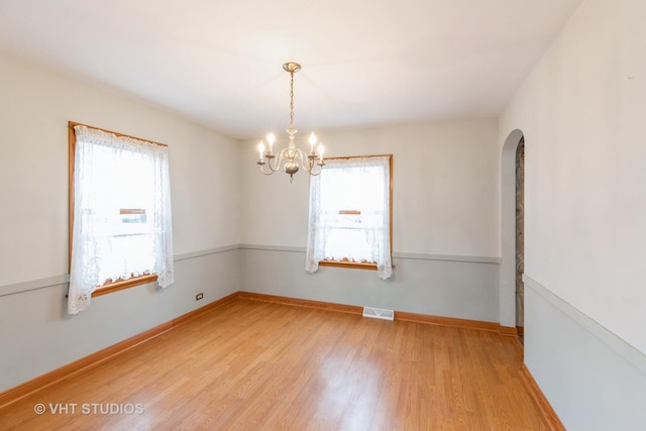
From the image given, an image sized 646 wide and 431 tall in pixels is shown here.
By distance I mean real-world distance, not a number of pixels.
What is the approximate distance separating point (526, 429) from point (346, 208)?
9.33 feet

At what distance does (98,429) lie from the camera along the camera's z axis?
1913mm

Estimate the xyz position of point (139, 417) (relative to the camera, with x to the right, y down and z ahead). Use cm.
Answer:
(-128, 141, 202)

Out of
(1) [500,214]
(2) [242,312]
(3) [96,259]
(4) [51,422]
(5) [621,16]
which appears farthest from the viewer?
(2) [242,312]

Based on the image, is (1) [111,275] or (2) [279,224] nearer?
(1) [111,275]

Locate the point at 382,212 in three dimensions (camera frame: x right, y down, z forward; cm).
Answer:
(80, -4, 388)

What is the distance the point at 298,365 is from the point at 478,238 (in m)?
2.60

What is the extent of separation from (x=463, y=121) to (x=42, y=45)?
161 inches

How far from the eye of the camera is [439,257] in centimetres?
373

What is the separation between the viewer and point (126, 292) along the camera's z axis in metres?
3.03

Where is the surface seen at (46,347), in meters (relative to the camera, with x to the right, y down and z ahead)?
(-2.28, 1.09, 2.38)

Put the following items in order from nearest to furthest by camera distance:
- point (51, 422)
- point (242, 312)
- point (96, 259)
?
point (51, 422) → point (96, 259) → point (242, 312)

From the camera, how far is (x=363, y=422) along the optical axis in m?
1.97

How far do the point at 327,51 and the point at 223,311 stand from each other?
3636 mm

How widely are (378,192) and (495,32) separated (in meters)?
2.24

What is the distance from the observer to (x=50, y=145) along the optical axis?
2412 millimetres

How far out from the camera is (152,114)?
3.30 metres

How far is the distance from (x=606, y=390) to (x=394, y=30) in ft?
7.51

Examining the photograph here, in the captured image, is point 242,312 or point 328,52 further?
point 242,312

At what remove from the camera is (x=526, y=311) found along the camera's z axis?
253 centimetres

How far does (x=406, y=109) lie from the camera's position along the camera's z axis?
329 centimetres

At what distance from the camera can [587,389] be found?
5.11 ft

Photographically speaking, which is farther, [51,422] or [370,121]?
[370,121]
